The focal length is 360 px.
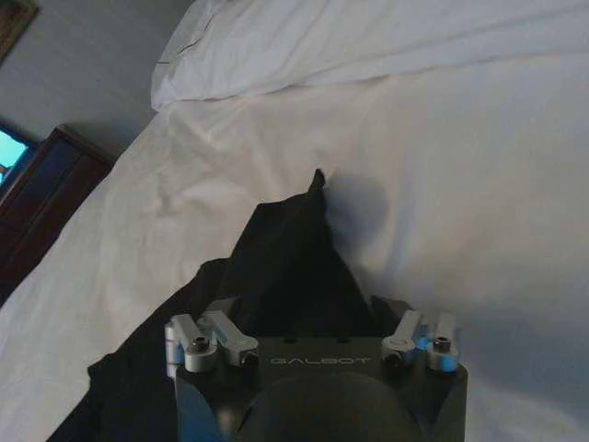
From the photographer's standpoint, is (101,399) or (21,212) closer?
(101,399)

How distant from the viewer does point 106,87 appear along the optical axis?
2.908 meters

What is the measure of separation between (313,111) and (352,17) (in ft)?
0.345

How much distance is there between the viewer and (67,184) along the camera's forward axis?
100.90 inches

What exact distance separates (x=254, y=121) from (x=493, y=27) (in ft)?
1.079

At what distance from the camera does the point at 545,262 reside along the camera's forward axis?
15.2 cm

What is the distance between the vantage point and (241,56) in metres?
0.490

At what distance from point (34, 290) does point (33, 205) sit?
1.859 m

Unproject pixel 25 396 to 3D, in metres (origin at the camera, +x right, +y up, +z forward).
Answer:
(-0.414, -0.269, 0.560)

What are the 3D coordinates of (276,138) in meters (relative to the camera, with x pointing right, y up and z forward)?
(-0.016, 0.098, 0.412)

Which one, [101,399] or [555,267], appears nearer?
[555,267]

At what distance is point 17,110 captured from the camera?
2.693 m

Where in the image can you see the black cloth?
[286,259]

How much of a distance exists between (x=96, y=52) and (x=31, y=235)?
148.8cm

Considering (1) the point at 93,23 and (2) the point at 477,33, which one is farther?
(1) the point at 93,23

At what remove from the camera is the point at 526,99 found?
0.635 feet

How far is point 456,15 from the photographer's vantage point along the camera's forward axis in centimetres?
21.8

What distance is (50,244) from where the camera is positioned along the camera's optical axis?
2618 millimetres
